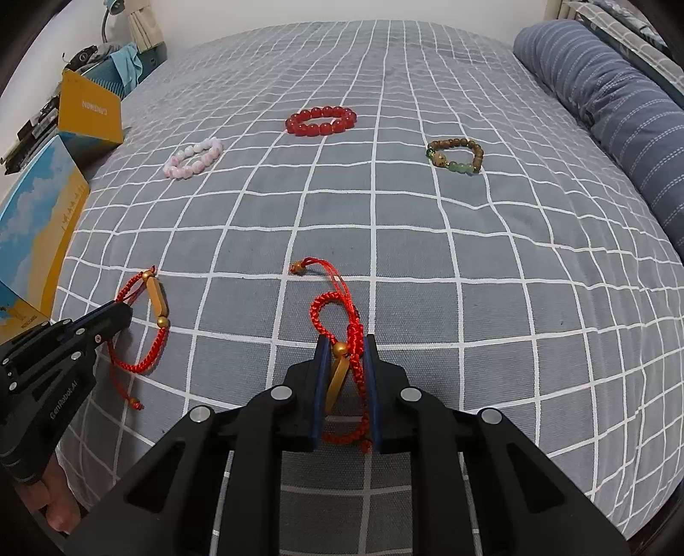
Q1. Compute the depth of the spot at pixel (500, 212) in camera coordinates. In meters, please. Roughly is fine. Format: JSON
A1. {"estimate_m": 0.17}

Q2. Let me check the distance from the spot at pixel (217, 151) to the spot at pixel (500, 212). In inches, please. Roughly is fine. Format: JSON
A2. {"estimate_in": 10}

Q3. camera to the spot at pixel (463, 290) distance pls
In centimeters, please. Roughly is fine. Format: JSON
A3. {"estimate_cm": 14}

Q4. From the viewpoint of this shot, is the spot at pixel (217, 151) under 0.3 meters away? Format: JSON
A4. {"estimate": true}

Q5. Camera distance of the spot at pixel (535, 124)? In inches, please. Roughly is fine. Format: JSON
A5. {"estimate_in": 12}

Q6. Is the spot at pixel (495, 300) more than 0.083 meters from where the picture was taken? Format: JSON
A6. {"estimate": true}

